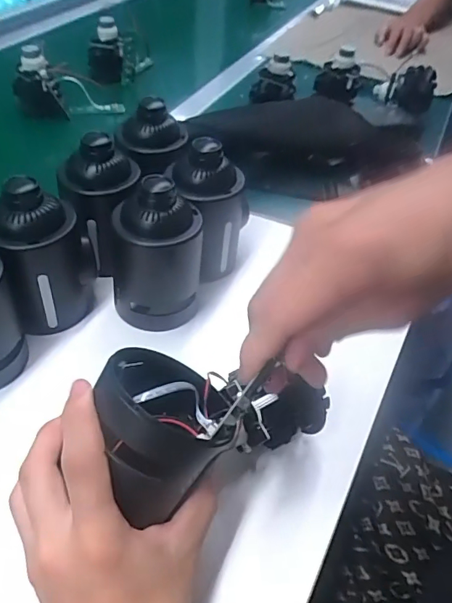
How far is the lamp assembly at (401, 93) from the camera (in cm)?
68.4
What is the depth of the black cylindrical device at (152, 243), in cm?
39.4
